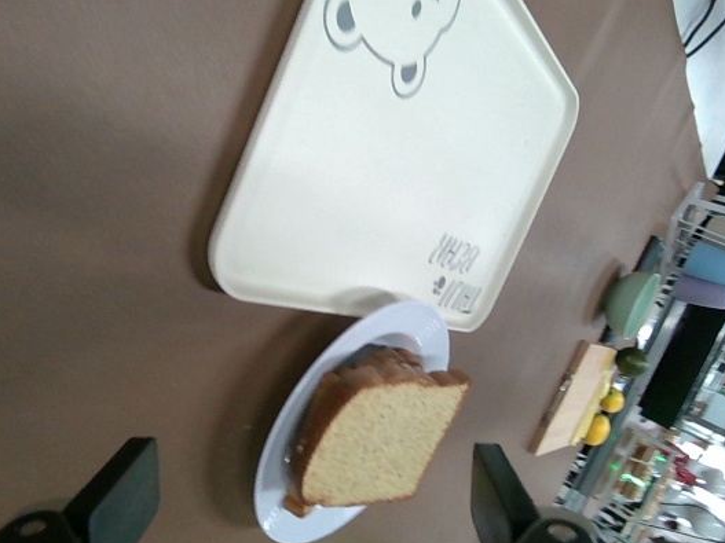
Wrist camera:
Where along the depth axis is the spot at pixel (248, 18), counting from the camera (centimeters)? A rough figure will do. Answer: Somewhere near 26 cm.
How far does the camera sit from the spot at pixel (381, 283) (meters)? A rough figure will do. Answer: 0.43 m or so.
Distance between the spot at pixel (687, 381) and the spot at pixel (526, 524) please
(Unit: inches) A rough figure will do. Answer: Close to 78 in.
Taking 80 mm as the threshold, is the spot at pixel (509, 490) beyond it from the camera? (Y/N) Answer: Y
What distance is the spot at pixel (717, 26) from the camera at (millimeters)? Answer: The spot at pixel (717, 26) sits about 848 mm away.
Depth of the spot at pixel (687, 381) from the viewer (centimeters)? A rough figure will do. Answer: I'd estimate 178 cm.
